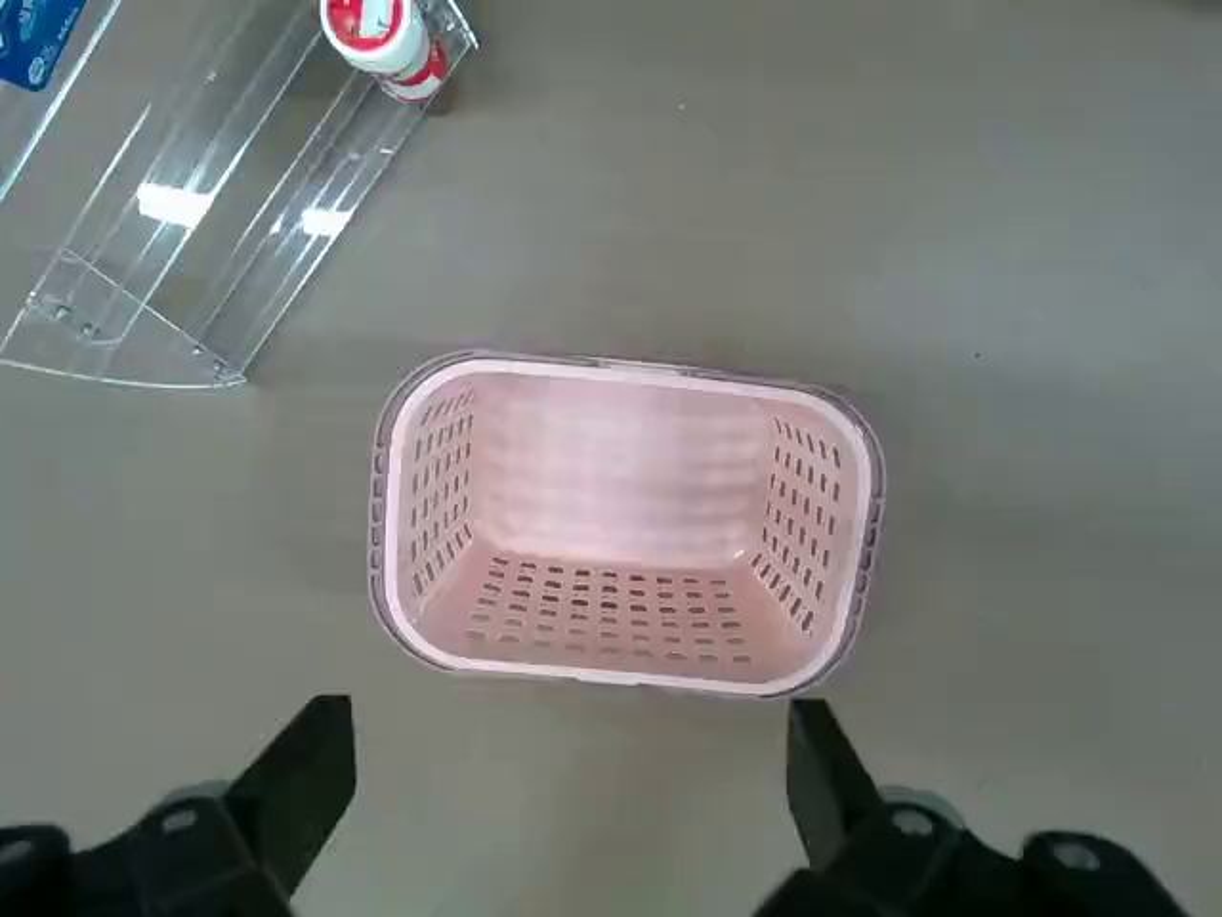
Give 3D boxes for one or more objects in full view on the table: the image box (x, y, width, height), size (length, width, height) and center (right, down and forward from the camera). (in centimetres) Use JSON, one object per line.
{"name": "pink plastic basket", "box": [370, 353, 514, 344], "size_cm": [29.2, 19.7, 17.7], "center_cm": [0.7, 2.8, 52.2]}

